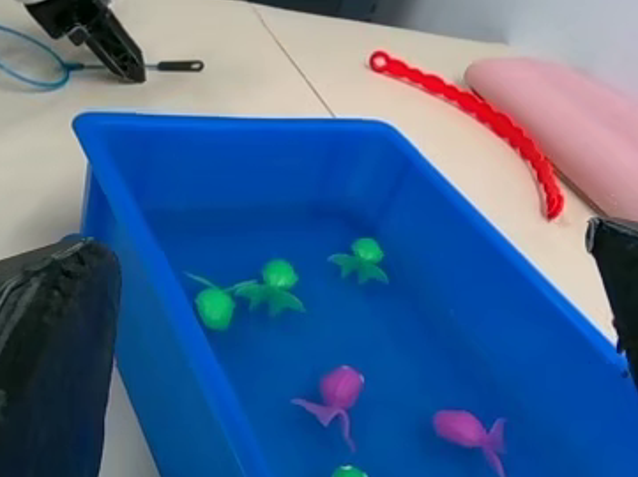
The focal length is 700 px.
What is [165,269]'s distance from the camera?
25.1 centimetres

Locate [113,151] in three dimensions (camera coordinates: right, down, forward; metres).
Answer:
(-0.098, -0.042, 0.330)

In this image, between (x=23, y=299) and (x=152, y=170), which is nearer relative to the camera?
(x=23, y=299)

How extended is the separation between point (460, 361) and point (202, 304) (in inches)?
5.50

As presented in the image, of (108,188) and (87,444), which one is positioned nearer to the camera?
(87,444)

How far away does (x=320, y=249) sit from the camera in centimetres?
41.3

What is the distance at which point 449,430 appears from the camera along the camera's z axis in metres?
0.325

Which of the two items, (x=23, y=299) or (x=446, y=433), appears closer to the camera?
(x=23, y=299)

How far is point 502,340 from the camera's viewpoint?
349 millimetres

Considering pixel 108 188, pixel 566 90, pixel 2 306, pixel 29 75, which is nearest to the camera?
pixel 2 306

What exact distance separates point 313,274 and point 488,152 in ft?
1.076

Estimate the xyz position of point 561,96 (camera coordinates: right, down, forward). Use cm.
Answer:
(25.0, -14.7, 71.3)

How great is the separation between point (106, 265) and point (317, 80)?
23.13 inches

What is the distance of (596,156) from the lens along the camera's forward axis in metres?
0.645

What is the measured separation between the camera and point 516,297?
34.3cm

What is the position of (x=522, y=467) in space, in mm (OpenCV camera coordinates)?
(96, 108, 330)

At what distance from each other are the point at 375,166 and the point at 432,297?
85 mm

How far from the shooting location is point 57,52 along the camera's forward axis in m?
0.524

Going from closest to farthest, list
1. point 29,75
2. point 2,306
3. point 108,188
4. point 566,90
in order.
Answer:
point 2,306 < point 108,188 < point 29,75 < point 566,90

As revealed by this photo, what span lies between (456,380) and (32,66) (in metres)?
0.371

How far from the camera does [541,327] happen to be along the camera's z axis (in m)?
0.330

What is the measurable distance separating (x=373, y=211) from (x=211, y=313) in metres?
0.142

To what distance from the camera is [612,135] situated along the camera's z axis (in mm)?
671
